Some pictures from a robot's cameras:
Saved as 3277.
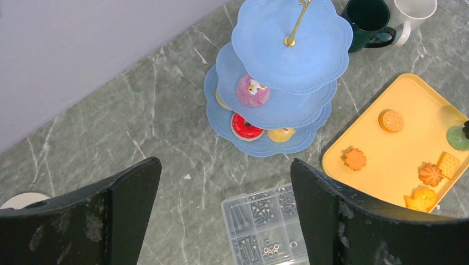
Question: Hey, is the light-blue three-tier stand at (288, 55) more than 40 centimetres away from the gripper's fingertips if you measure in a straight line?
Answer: No.

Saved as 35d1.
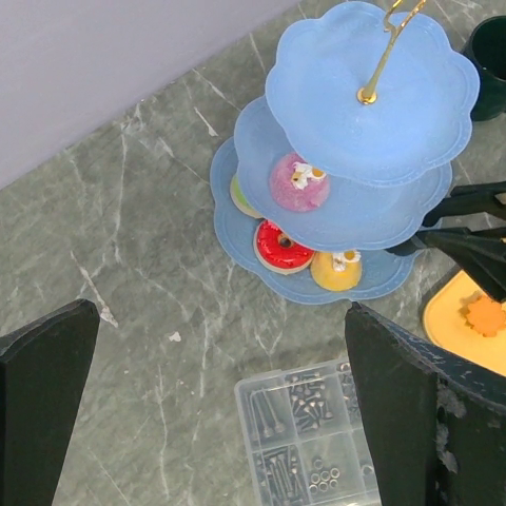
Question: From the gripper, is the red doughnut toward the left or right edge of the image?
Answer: right

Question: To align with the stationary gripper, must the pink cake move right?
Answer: No.

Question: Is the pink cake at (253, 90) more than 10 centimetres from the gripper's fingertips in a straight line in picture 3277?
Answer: Yes.

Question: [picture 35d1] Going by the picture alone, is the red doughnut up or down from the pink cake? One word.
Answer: down

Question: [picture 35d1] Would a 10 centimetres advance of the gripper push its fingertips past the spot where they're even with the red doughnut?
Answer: No.

